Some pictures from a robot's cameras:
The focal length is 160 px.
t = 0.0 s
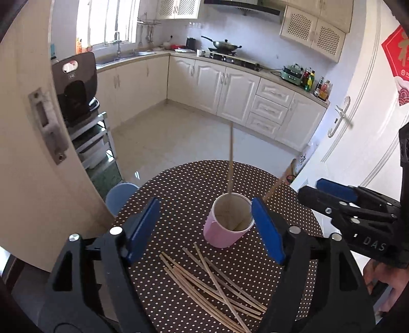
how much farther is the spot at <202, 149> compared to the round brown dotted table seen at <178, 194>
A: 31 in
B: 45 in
B
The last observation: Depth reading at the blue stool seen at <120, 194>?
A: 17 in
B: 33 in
B
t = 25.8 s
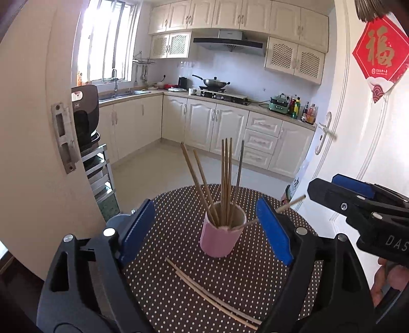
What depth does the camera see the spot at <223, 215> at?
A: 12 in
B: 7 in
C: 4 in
A
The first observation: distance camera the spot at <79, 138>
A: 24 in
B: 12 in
A
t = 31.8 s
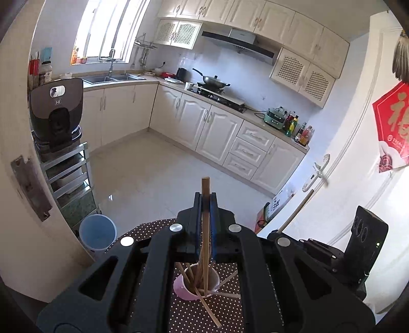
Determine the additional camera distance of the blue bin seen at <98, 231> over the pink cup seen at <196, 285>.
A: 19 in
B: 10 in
A
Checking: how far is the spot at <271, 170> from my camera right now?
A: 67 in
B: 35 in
A
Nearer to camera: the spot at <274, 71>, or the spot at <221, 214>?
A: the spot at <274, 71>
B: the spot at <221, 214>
B
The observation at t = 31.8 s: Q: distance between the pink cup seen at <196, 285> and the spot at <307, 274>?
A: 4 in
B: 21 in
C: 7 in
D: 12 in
D
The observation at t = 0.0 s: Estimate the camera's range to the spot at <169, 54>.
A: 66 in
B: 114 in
A
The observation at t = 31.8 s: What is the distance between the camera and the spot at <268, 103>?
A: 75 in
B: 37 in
A
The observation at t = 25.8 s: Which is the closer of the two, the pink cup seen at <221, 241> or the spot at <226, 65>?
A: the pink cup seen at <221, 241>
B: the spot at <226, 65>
A
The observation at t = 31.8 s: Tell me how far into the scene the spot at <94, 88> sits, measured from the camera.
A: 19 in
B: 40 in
B
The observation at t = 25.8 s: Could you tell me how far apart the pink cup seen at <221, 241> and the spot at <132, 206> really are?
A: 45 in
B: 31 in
A
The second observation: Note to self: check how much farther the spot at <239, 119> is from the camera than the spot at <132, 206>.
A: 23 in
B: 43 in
A
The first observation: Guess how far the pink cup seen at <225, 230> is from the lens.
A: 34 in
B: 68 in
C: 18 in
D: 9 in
D
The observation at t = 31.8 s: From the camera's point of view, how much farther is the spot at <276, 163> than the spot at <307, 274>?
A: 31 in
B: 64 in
B
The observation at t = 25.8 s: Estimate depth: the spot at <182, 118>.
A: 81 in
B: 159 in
A
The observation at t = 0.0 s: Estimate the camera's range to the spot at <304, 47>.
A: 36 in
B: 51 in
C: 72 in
B
